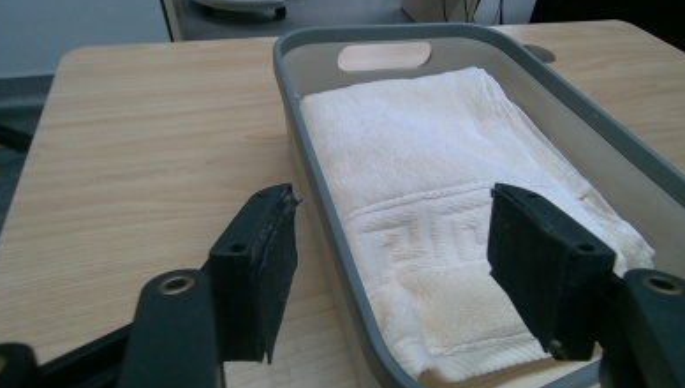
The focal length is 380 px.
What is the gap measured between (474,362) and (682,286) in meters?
0.131

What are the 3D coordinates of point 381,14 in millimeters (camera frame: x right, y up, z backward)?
(197, 902, -1901)

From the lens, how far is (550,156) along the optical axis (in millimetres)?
255

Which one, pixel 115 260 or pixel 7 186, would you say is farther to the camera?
pixel 7 186

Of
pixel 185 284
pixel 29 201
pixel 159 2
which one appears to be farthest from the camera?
pixel 159 2

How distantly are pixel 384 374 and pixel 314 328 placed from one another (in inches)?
4.01

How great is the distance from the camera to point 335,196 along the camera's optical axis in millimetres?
210

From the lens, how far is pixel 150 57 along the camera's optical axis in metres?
0.402

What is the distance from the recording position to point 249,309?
2.80 inches

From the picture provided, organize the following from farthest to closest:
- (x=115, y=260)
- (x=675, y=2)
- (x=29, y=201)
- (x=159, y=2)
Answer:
1. (x=159, y=2)
2. (x=675, y=2)
3. (x=29, y=201)
4. (x=115, y=260)

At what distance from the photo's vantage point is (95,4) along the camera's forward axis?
1125 millimetres

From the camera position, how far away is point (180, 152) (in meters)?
0.308

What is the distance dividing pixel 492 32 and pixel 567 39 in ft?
1.028

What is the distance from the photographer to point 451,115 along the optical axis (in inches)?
10.90

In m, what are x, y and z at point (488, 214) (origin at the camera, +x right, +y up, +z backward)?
(0.082, -0.011, -0.211)

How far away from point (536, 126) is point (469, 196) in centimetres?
11.5

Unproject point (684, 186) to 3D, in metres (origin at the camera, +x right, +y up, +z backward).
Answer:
(0.182, 0.004, -0.196)

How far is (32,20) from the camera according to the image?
43.09 inches

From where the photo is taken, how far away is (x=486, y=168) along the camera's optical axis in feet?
0.756

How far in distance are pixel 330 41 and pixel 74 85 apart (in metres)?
0.251

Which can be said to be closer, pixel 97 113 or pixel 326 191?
pixel 326 191

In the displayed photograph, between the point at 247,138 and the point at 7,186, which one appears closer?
the point at 247,138

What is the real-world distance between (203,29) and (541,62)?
1.660 m
